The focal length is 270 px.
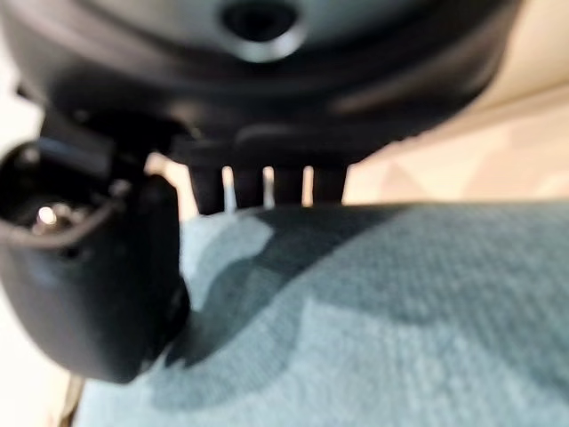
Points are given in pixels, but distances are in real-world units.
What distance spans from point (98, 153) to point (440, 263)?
3.29 inches

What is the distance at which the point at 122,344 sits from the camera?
7.3cm

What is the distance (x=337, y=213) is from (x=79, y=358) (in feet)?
0.281

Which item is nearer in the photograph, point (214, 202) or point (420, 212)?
point (420, 212)

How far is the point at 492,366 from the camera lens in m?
0.071

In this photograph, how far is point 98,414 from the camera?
0.321 feet

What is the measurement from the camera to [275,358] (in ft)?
0.238

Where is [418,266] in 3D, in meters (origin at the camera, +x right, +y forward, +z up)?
(0.034, 0.069, -0.011)

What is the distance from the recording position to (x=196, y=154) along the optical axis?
76 mm

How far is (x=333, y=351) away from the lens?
0.066 metres

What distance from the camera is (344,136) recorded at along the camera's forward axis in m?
0.064

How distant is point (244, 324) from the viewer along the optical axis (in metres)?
0.083

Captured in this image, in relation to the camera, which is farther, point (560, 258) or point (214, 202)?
point (214, 202)

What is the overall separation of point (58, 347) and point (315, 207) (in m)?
0.086

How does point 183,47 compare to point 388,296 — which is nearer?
point 183,47

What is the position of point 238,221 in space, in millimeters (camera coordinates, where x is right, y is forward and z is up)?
(-19, 113, 1)

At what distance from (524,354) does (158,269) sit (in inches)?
3.95

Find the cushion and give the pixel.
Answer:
(374, 319)
